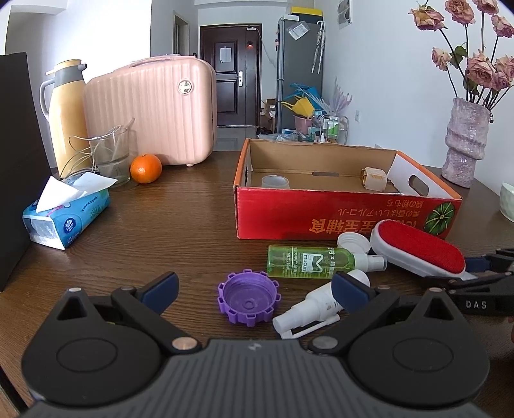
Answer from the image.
Operator: At what distance from the camera does the red lint brush @ (x=421, y=251) appear? No need to be exact. Answer in a sentence.
Robot: The red lint brush @ (x=421, y=251) has a depth from the camera of 22 centimeters.
Operator: Does the purple cap @ (x=248, y=302) or the white lid @ (x=353, y=243) sit farther from the camera? Answer in a sentence.
Robot: When the purple cap @ (x=248, y=302) and the white lid @ (x=353, y=243) are compared by camera distance, the farther is the white lid.
Operator: For my lab report, what is the width of the purple cap @ (x=248, y=302)? No need to be exact. Answer in a sentence.
Robot: For the purple cap @ (x=248, y=302), the width is 5 centimeters.
Operator: Could you tell me how far apart the yellow thermos @ (x=68, y=112) and the red lint brush @ (x=421, y=251) really are? No need to be exact. Answer in a sentence.
Robot: The yellow thermos @ (x=68, y=112) and the red lint brush @ (x=421, y=251) are 73 centimeters apart.
Operator: How much distance lies between the purple cap @ (x=248, y=302) and the green spray bottle @ (x=308, y=265), point to point? No need to be exact. Answer in a sentence.
Robot: A string stretched from the purple cap @ (x=248, y=302) to the green spray bottle @ (x=308, y=265) would measure 7 centimeters.
Operator: Farther one, the pink suitcase @ (x=154, y=112) or the tissue pack @ (x=66, y=216)? Answer in a sentence.
Robot: From the camera's viewpoint, the farther of the pink suitcase @ (x=154, y=112) and the tissue pack @ (x=66, y=216) is the pink suitcase.
Operator: How far does the camera sit from the green spray bottle @ (x=308, y=265)? No need to be exact. Answer in a sentence.
Robot: The green spray bottle @ (x=308, y=265) appears at a camera distance of 22 centimeters.
